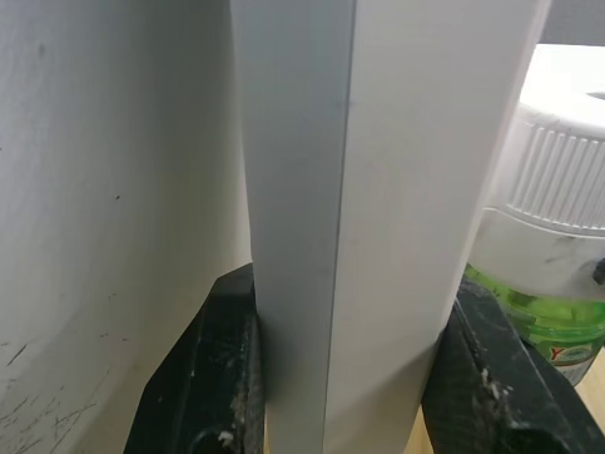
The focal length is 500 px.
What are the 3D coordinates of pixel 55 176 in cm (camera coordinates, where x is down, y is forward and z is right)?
(-0.8, 7.4, -3.8)

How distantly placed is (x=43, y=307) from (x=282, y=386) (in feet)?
0.130

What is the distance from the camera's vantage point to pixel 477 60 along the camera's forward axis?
2.09 inches

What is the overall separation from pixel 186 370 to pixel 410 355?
32 millimetres

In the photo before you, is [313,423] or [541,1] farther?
[313,423]

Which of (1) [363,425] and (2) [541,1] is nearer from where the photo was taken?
(2) [541,1]

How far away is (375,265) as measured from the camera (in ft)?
0.205

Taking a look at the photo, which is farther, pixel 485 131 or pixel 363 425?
pixel 363 425

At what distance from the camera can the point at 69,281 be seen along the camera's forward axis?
0.080 metres

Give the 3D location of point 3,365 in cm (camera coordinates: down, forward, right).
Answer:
(2.0, 7.1, -4.4)

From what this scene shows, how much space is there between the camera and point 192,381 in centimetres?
6.2

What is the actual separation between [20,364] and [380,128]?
0.210ft

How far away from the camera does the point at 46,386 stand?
0.264ft

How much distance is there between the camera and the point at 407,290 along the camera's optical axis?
65 millimetres

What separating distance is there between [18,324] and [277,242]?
0.042 meters

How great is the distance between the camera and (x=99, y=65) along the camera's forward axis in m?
0.074

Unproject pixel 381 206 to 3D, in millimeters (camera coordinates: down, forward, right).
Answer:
(-2, 59, 9)

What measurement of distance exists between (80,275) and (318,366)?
0.139 ft

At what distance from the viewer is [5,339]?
0.070 meters

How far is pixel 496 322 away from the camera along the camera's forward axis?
7.0cm
